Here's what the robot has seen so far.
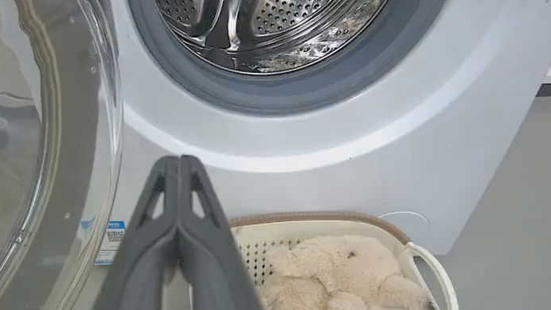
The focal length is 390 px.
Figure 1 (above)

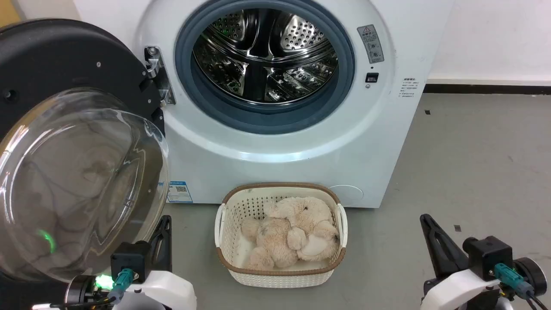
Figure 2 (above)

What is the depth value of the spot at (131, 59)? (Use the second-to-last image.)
42.7cm.

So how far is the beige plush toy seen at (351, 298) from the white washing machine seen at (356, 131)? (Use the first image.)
21.1cm.

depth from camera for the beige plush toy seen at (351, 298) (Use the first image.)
51.4cm.

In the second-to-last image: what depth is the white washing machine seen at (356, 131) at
54.5cm.

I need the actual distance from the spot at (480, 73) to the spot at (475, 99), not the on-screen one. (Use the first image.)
3.6cm.

